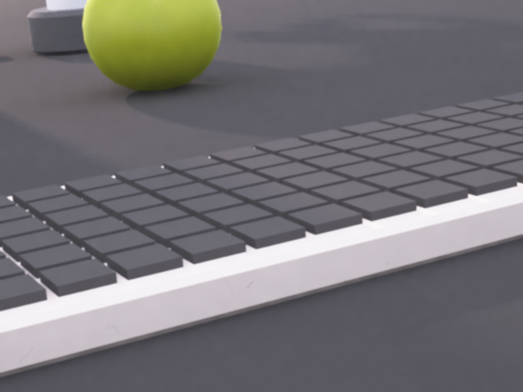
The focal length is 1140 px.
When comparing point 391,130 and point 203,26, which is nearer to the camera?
point 391,130

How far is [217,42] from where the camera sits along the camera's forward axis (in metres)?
0.686

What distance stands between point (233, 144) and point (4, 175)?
103 mm

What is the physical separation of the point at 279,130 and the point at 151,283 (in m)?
0.258

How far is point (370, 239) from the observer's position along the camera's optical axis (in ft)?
1.059

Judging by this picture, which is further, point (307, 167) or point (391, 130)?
point (391, 130)

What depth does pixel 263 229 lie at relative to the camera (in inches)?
12.77

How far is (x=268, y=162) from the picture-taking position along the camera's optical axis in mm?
407

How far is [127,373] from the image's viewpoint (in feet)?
0.907

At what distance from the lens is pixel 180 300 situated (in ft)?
0.978

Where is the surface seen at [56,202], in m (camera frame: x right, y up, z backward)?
(-0.067, -0.002, -0.377)

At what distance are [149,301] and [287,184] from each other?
9.6cm

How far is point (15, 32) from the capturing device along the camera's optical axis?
113.9 cm

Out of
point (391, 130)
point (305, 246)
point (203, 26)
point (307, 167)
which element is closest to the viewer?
point (305, 246)

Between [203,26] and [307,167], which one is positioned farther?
[203,26]

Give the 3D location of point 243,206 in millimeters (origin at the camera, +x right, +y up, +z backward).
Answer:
(-5, -3, -351)

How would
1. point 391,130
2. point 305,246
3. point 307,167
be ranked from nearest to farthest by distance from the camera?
point 305,246 < point 307,167 < point 391,130

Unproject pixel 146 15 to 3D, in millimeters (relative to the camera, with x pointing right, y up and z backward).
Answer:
(-65, 103, -651)

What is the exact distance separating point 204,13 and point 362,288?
0.377 meters

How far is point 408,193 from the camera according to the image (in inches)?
13.70

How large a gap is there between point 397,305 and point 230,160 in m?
0.127

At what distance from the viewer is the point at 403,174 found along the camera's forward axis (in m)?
0.372

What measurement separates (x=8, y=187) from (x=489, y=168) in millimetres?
210
